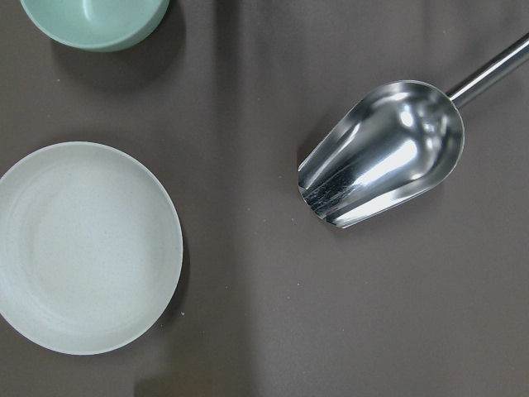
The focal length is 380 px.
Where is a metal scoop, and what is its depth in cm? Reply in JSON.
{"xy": [393, 148], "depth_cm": 33.7}
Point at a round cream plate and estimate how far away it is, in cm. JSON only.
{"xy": [91, 233], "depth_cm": 37.4}
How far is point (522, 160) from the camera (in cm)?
35.5
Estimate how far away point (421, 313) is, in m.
0.365
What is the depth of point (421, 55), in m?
0.354
